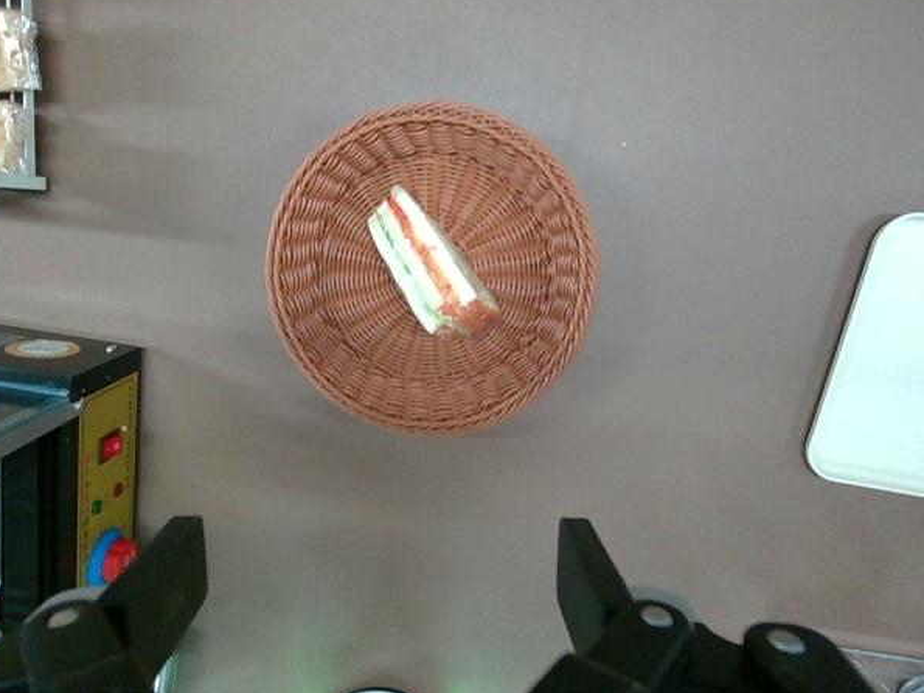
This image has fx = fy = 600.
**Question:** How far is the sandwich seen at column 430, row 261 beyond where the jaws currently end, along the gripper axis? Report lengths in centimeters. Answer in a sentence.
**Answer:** The forward offset of the sandwich seen at column 430, row 261 from the gripper's fingertips along the gripper's pointing direction is 33.1 cm.

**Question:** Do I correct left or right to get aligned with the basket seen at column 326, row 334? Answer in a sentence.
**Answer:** The basket seen at column 326, row 334 is positioned to the gripper's left.

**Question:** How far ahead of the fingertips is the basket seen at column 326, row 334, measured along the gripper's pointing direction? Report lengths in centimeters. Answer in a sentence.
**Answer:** The gripper's remaining advance to be level with the basket seen at column 326, row 334 is 42.0 cm.

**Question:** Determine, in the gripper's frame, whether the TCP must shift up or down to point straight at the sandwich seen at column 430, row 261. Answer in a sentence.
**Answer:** In the tool frame, pointing straight at the sandwich seen at column 430, row 261 requires the gripper to move up.

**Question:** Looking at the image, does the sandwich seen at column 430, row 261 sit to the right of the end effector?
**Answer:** yes

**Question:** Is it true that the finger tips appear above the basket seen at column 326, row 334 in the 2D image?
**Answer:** No.

